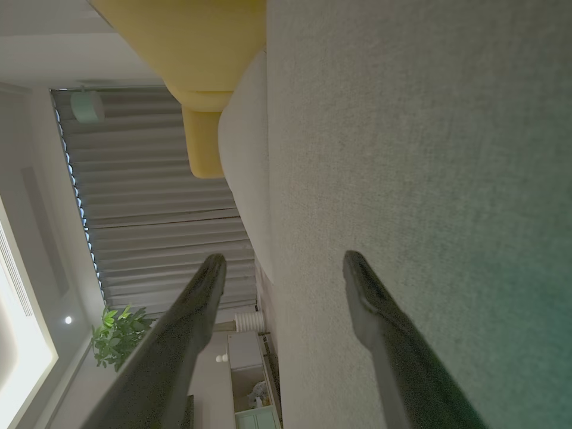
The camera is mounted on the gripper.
Input: Does point 351,215 fall at a range of less than 40 centimetres from the camera?
Output: yes
Input: depth from camera for point 26,301
In cm, please.
Output: The camera is 265 centimetres from point 26,301.
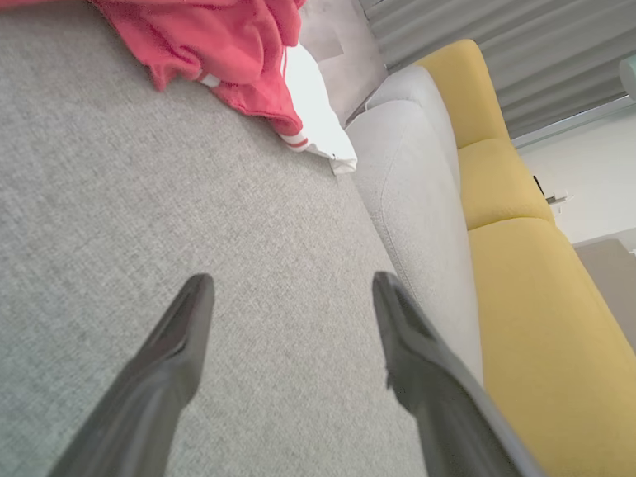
Input: Does point 444,441 fall at a range of less than 9.3 centimetres from the camera?
Output: yes
Input: depth from camera for point 581,194
In cm, please.
Output: The camera is 220 centimetres from point 581,194.
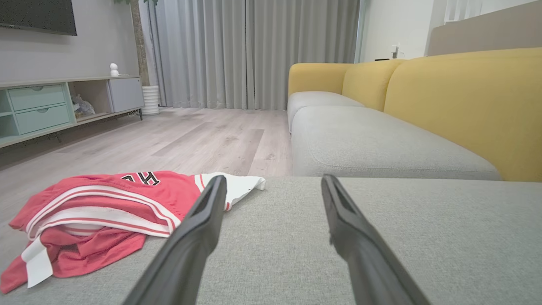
Input: Does point 380,105 fall at a range of less than 300 centimetres from the camera?
Output: yes
Input: depth from camera for point 366,267
In cm, please.
Output: The camera is 7 centimetres from point 366,267.
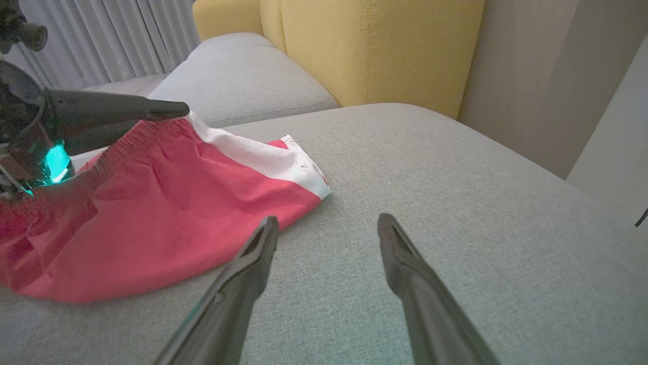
Input: Does point 451,26 fall at a range of less than 40 centimetres from the camera?
Output: no
Input: depth from camera for point 380,282
In cm, please.
Output: The camera is 17 centimetres from point 380,282.
